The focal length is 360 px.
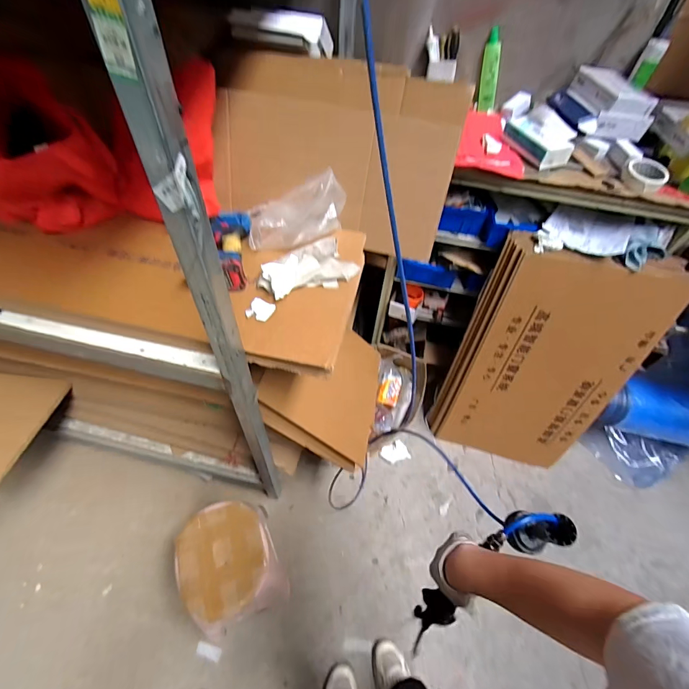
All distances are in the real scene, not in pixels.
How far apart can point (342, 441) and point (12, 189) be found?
1.10m

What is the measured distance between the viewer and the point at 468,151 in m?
0.93

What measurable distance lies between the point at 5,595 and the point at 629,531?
2.35 m

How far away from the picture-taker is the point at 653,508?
1.52 metres

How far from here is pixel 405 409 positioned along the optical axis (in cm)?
151.7

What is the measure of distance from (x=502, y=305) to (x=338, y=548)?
1.04 metres

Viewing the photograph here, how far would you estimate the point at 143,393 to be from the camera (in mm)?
1180

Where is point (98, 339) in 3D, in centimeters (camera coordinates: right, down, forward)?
(-56.4, -1.2, 81.8)

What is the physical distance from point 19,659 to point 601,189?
2.17m

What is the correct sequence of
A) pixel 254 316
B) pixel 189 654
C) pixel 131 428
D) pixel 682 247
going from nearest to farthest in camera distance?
pixel 254 316
pixel 682 247
pixel 189 654
pixel 131 428

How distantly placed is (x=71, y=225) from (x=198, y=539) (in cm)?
95.4

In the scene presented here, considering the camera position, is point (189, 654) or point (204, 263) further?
point (189, 654)

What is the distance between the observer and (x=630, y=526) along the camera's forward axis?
1.48 m

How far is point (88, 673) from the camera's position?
1.09m

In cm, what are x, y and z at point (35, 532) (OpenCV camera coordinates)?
(-116.1, 70.6, 134.4)

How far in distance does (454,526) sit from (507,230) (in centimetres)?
110.9

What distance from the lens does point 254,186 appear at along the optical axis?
3.436ft

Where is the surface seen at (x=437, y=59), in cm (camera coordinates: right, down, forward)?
(28.3, -86.1, 108.2)

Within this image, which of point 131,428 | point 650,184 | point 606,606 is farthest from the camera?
point 131,428

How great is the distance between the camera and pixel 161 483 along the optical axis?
1.39 metres

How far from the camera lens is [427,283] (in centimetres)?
129.0

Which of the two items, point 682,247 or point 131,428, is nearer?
point 682,247

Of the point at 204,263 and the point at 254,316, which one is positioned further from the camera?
the point at 254,316
